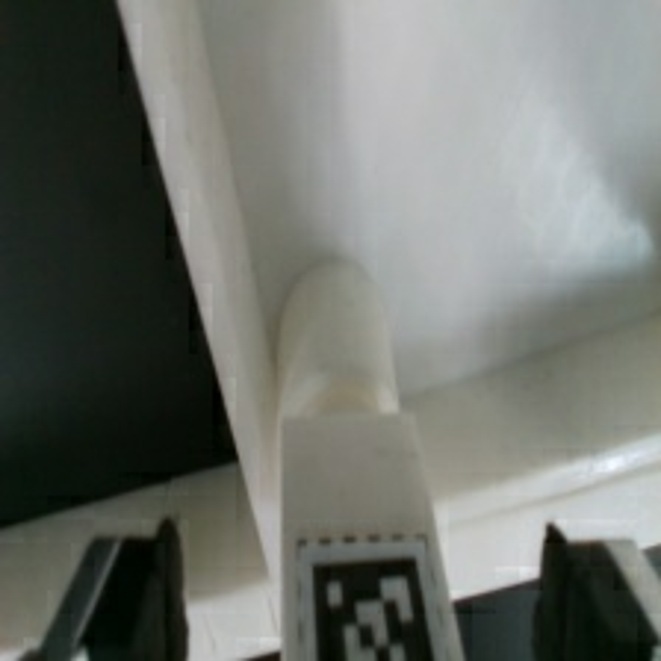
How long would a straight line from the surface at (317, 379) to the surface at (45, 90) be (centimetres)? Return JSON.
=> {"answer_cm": 7.6}
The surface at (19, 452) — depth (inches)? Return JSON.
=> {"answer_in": 6.0}
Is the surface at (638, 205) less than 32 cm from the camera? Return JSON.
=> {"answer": true}
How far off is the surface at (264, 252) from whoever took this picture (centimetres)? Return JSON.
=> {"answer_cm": 12.8}
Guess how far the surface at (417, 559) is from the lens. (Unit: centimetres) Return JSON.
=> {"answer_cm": 8.8}
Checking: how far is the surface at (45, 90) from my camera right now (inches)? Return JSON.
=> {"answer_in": 4.4}
